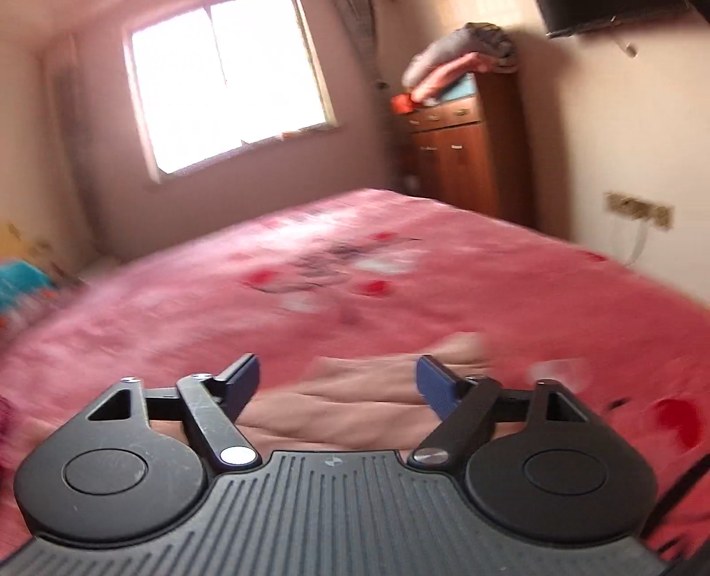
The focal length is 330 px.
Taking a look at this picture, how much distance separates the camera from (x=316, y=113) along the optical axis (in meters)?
2.037

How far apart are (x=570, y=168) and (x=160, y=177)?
2446mm

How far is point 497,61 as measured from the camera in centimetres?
105.7

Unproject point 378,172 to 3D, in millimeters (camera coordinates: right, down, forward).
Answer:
(204, -827, 2189)

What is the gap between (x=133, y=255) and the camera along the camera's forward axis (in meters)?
2.081

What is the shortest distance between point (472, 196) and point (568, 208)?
0.497 metres

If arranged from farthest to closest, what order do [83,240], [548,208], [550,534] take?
[83,240] > [548,208] > [550,534]

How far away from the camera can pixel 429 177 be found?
189.6cm

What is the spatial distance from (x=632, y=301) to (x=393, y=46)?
7.494 ft

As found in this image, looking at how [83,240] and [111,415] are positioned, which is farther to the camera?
[83,240]

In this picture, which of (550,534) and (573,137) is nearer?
(550,534)

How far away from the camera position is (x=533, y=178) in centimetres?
138.4

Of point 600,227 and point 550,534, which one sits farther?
point 600,227

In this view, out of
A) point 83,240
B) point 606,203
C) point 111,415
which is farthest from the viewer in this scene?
point 83,240

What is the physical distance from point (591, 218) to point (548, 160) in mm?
338

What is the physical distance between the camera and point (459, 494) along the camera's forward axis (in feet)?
0.157

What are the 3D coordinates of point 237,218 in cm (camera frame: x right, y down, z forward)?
(-76.7, -50.3, 214.4)

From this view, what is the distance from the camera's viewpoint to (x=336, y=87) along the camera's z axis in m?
1.936

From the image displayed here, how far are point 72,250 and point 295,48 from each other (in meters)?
2.155

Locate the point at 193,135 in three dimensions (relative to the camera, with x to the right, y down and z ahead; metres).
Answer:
(-1.084, -1.087, 1.939)

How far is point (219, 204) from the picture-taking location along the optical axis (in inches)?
82.53

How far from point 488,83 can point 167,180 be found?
2.058 m

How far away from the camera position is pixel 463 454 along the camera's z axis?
0.061 metres
